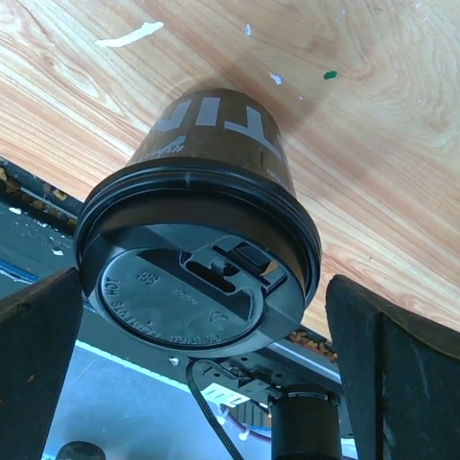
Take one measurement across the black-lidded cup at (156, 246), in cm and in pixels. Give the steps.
Real size ≈ 7.5 cm
Edges: (81, 275), (293, 194)
Apparent size = √((293 - 81)² + (275 - 194)²) = 227 px
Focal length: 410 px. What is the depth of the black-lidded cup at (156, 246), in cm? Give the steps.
Distance = focal length · real size / apparent size = 410 · 7.5 / 227 = 13.5 cm
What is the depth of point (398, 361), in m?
0.085
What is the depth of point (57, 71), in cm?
20.5
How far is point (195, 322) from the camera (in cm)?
14.3
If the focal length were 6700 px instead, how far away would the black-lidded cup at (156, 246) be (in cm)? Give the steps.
Distance = focal length · real size / apparent size = 6700 · 7.5 / 227 = 221.4 cm
